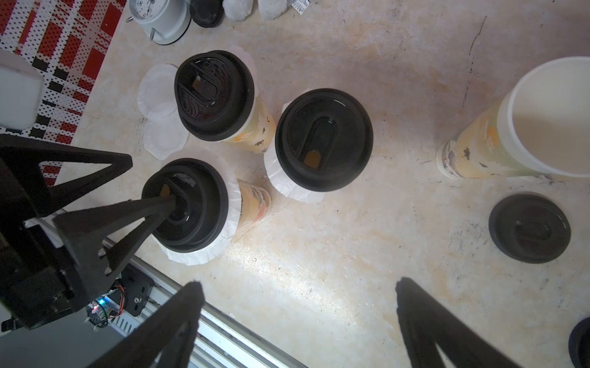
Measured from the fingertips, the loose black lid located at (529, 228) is 36.7 centimetres away.
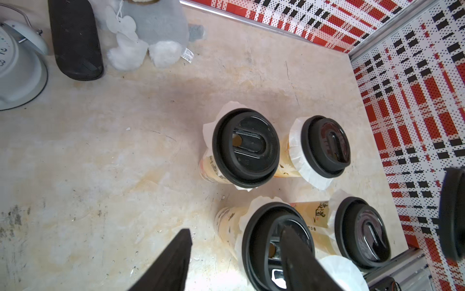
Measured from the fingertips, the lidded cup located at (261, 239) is 7.8 centimetres away.
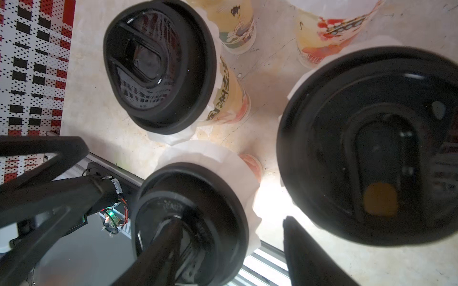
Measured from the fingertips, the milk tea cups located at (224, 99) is 10.4 centimetres away.
